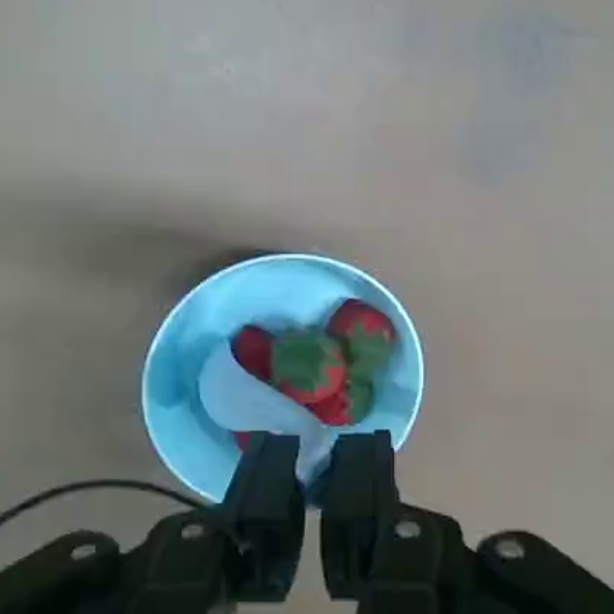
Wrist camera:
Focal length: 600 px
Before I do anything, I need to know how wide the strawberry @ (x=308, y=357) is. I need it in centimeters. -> 3.2
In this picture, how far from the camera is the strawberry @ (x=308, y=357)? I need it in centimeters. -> 25.9
